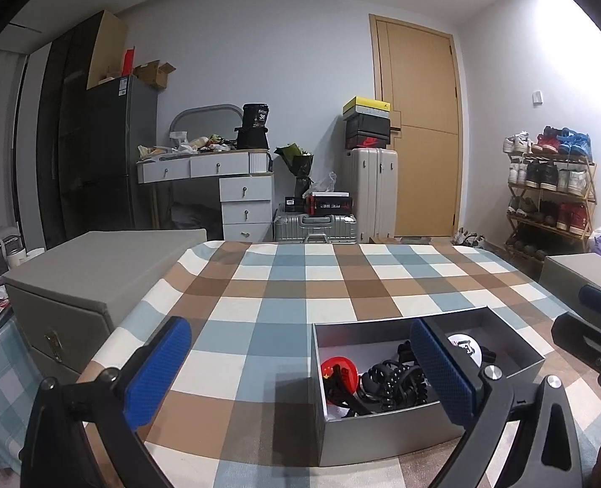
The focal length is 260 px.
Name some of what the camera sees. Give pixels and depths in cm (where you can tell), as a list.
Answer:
- white dresser [233,187]: 160.7 cm
- wooden door [422,127]: 198.0 cm
- shoe rack [552,195]
- desk [282,295]: 38.2 cm

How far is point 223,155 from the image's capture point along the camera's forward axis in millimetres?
1529

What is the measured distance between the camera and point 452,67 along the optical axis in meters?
1.784

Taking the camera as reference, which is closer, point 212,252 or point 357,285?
point 357,285

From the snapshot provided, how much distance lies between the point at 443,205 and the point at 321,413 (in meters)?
2.525

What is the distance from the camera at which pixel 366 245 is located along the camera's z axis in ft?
2.008

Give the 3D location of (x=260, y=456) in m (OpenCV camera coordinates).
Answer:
(-0.029, 0.152, 0.137)

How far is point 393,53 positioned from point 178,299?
2.510m

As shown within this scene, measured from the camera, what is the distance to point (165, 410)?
6.56 inches

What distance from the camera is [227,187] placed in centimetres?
160.6

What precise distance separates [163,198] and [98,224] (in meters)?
0.607

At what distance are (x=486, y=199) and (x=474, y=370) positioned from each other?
8.054ft

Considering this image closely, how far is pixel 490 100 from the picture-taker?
1548 mm

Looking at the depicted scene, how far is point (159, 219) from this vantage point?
1780 mm

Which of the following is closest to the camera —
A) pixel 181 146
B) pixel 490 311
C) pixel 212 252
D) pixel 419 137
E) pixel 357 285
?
pixel 490 311

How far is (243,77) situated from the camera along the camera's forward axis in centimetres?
179.0

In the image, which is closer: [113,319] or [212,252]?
[113,319]

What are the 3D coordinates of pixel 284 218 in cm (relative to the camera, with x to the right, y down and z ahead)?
(-8.9, -14.4, 146.1)
